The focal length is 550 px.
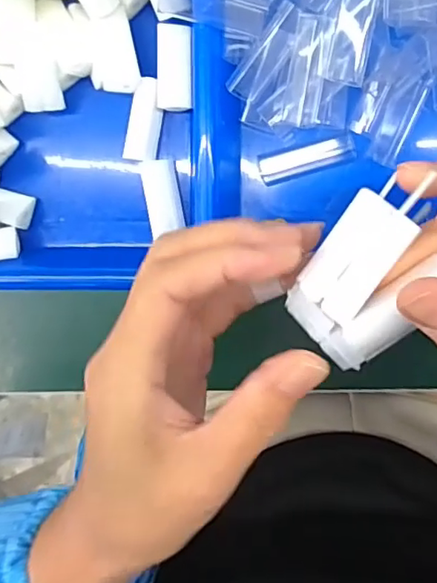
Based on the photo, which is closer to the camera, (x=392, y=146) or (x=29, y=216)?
(x=392, y=146)

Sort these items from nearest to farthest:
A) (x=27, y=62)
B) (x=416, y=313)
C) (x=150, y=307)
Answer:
1. (x=416, y=313)
2. (x=150, y=307)
3. (x=27, y=62)

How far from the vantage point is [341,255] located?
0.661 feet

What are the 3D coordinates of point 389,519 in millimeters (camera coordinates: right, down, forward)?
(95, 121, 320)

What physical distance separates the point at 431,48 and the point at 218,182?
0.447 ft

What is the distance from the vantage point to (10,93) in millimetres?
302

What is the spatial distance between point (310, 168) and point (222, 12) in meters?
0.098

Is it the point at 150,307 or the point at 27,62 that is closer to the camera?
the point at 150,307

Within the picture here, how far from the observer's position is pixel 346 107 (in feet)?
0.928

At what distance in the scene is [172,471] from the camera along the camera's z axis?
211mm

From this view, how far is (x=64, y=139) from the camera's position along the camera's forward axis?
322mm

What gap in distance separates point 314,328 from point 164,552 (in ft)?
0.338

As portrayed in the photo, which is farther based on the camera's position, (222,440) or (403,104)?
(403,104)

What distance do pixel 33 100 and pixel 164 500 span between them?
0.213m

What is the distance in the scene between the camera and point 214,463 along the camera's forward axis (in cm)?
20.9

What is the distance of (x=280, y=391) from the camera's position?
0.660 feet

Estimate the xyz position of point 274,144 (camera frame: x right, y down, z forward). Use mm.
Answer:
(32, -84, 300)

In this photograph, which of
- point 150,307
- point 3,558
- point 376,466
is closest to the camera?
point 150,307

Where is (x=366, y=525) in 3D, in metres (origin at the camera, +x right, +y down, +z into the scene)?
(0.082, 0.123, 0.318)

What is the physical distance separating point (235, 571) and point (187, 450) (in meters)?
0.111

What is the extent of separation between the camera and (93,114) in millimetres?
315

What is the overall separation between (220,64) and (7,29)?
0.365 ft

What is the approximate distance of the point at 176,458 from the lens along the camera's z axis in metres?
0.212
